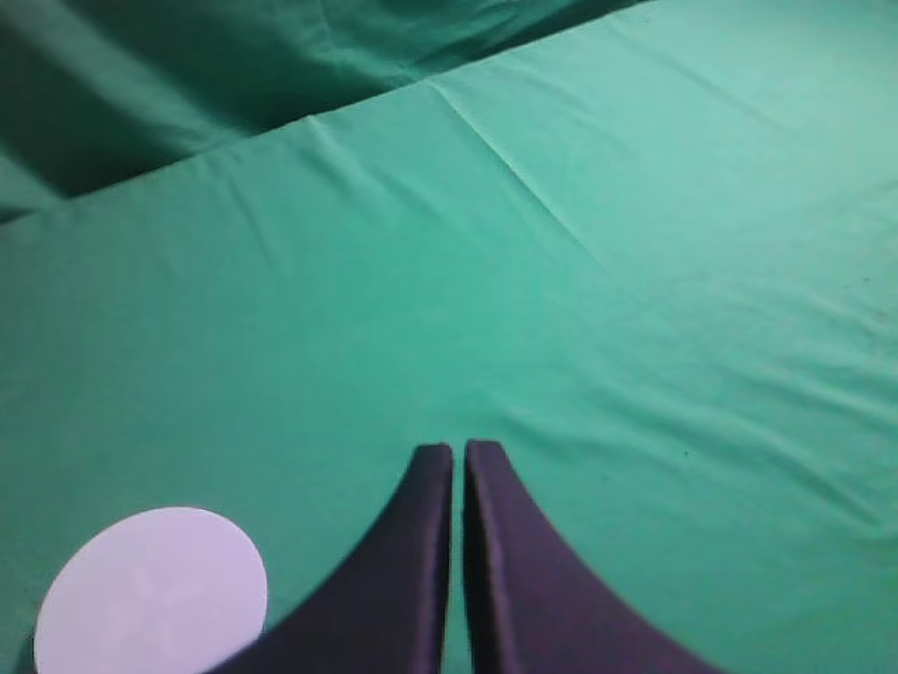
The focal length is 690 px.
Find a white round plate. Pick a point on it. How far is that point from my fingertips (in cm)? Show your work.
Where the fingertips would meet: pixel (462, 496), depth ~ 12.0 cm
White round plate: pixel (163, 596), depth ~ 38.5 cm
Ahead = object depth - fingertip depth = 38.5 - 12.0 = 26.5 cm
Right of the fingertips ~ -16.0 cm
Down from the fingertips ~ 12.4 cm
Total distance = sqrt(ahead**2 + right**2 + down**2) = sqrt(26.5**2 + (-16.0)**2 + 12.4**2) = 33.3 cm
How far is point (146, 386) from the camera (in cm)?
49.1
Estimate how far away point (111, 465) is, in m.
0.451
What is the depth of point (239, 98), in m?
0.682
